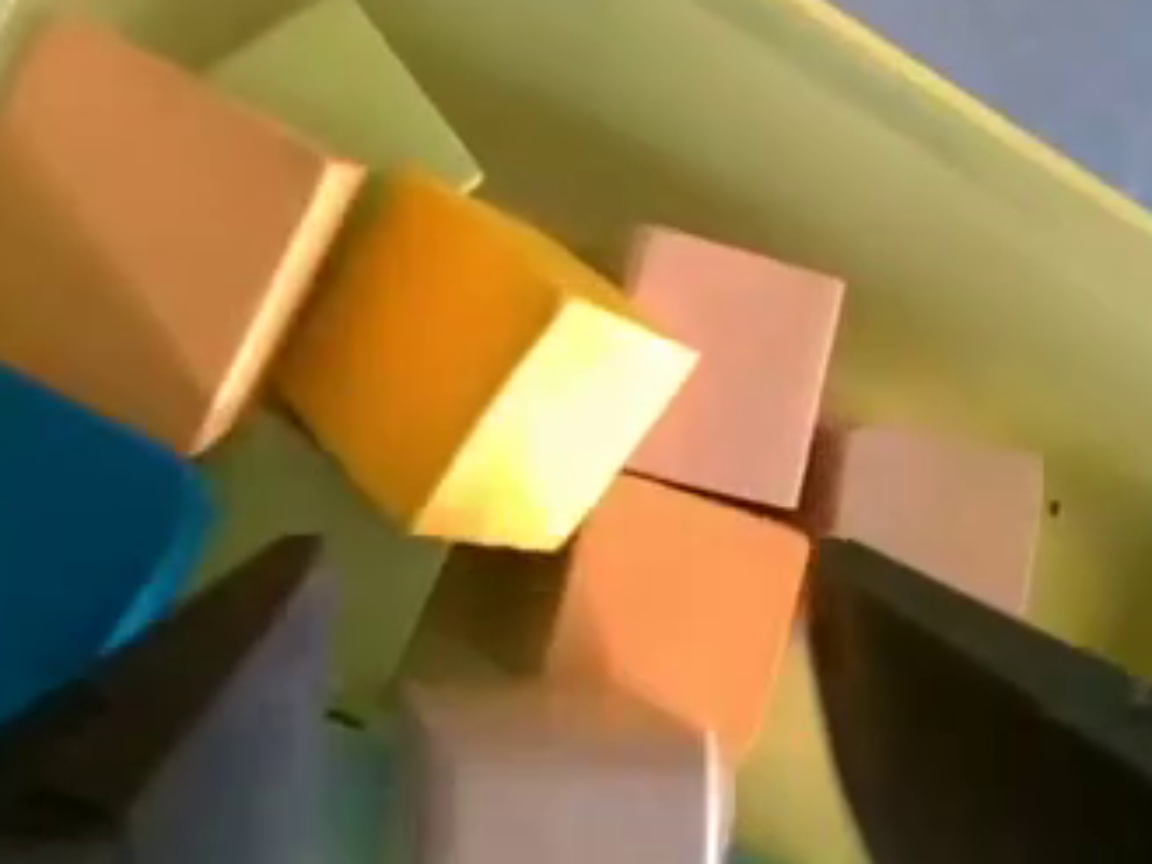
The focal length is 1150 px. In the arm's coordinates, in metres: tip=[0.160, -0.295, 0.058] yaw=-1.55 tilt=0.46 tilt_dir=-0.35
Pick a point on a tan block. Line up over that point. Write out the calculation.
Tan block: pixel (558, 851)
Going straight down, the gripper lands at: (503, 586)
Error right in the image ≈ 0.001 m
Error up in the image ≈ -0.026 m
Image right, in the arm's axes = (cos(yaw), sin(yaw)) = (cos(-1.55), sin(-1.55)) = (0.021, -1.000)
Image up, in the arm's axes = (-sin(yaw), cos(yaw)) = (1.000, 0.021)
Move = error right × image right + error up × image up = 0.001 × (0.021, -1.000) + (-0.026) × (1.000, 0.021) = (-0.026, -0.002) m
Goal = tip + move = (0.160, -0.295) + (-0.026, -0.002) = (0.134, -0.297) m
Distance to move = √((-0.026)² + (-0.002)²) = 0.026 m
Lined up already (within 0.02 m)? 0.026 ≥ 0.02, so no
